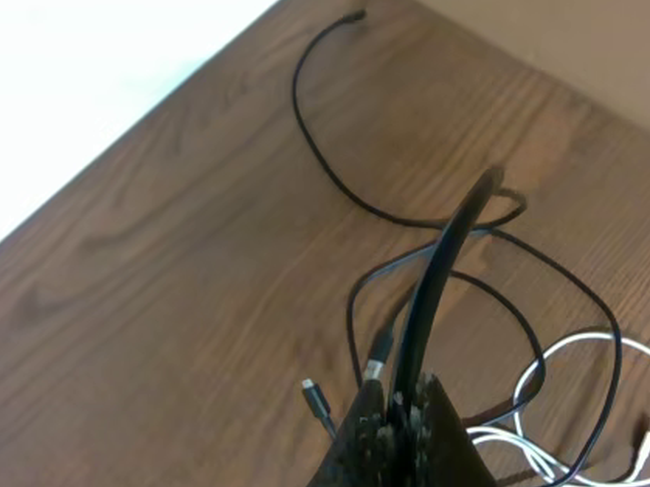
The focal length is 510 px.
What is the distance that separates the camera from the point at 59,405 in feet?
1.38

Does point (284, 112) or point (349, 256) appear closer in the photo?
point (349, 256)

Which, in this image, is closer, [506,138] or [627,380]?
[627,380]

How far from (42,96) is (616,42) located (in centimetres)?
46.0

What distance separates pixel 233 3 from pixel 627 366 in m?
0.48

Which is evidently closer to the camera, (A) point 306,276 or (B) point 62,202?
(A) point 306,276

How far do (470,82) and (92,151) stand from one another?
0.36 metres

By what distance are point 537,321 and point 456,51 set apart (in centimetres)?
26.9

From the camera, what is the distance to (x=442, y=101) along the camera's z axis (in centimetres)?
45.3

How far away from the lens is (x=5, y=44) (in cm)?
39.9

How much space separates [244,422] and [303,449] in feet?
0.16

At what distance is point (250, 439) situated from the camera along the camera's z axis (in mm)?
375

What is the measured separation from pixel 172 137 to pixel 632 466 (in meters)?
0.47

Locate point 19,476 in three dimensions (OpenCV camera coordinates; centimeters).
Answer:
(-22.7, 17.5, 40.4)

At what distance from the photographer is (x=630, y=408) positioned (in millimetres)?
320

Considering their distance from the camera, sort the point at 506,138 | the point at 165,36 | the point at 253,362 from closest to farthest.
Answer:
the point at 253,362 < the point at 506,138 < the point at 165,36

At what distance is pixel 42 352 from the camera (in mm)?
441

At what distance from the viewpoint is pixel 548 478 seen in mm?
315

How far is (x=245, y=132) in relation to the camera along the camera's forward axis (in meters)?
0.49

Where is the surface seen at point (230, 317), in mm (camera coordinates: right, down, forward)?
(-74, 59, 417)

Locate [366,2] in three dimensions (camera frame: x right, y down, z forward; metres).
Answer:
(0.045, -0.250, 0.521)

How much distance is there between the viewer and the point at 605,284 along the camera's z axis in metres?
0.36

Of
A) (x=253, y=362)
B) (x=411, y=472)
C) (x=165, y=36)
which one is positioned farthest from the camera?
(x=165, y=36)
